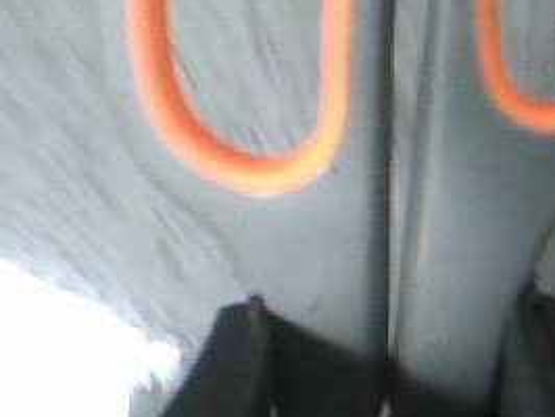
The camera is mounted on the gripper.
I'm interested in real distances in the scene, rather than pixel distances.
The segment joining point <539, 163> and point <151, 382> has a length of 4 inches.
Point <526, 119> appears at a camera distance of 4 inches.
The actual distance between point <403, 311> and point <293, 15> is close to 4 inches.
